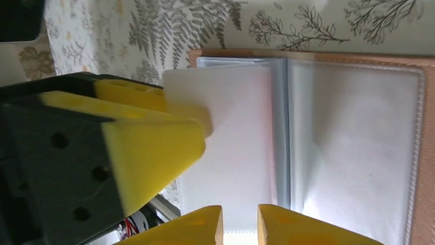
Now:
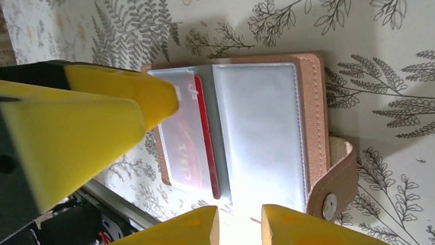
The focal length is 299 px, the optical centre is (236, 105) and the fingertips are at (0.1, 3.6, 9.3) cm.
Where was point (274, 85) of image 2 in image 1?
[383, 95]
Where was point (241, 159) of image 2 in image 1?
[316, 177]
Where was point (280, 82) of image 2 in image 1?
[395, 93]
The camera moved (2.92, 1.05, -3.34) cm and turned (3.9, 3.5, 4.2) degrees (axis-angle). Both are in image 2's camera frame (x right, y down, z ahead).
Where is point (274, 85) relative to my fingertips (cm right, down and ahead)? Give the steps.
In image 1: (383, 95)
Lens distortion: small
Without the rotation = (383, 95) rotated by (-3.9, -3.5, -4.2) degrees = (360, 106)
Parallax in x = 360 - 274 = 86 px
Pixels from centre = 360 - 236 = 124 px
Depth = (focal length * move right - pixels from centre * move ahead) / parallax = (299 * 2.92 - 124 * (-3.34)) / 86 = (873.08 - (-414.16)) / 86 = 1287.24 / 86 = 15.0 cm
Right of the camera = (x - centre x) * depth / focal length = (274 - 236) * 15.0 / 299 = 1.9 cm
Down from the camera = (y - centre y) * depth / focal length = (85 - 105) * 15.0 / 299 = -1.0 cm
Offset = (right, down, depth) - fingertips = (1.9, -1.0, 15.0) - (0.1, 3.6, 9.3) = (1.8, -4.6, 5.7) cm
Between the fingers? no
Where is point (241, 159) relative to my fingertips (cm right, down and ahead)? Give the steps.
In image 1: (316, 177)
Lens distortion: small
Without the rotation = (316, 177) rotated by (-3.9, -3.5, -4.2) degrees = (304, 192)
Parallax in x = 304 - 241 = 63 px
Pixels from centre = 304 - 236 = 68 px
Depth = (focal length * move right - pixels from centre * move ahead) / parallax = (299 * 2.92 - 68 * (-3.34)) / 63 = (873.08 - (-227.12)) / 63 = 1100.2 / 63 = 17.5 cm
Right of the camera = (x - centre x) * depth / focal length = (241 - 236) * 17.5 / 299 = 0.3 cm
Down from the camera = (y - centre y) * depth / focal length = (159 - 105) * 17.5 / 299 = 3.2 cm
Offset = (right, down, depth) - fingertips = (0.3, 3.2, 17.5) - (0.1, 3.6, 9.3) = (0.2, -0.4, 8.2) cm
Between the fingers? no
